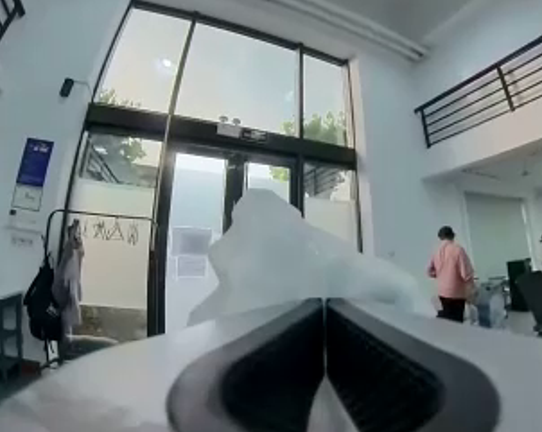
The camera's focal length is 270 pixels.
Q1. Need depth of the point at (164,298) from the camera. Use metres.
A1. about 2.67 m

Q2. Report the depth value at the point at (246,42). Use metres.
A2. about 3.27 m

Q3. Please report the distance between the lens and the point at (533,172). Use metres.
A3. about 3.52 m

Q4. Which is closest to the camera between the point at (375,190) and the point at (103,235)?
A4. the point at (103,235)

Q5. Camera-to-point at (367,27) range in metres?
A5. about 3.28 m

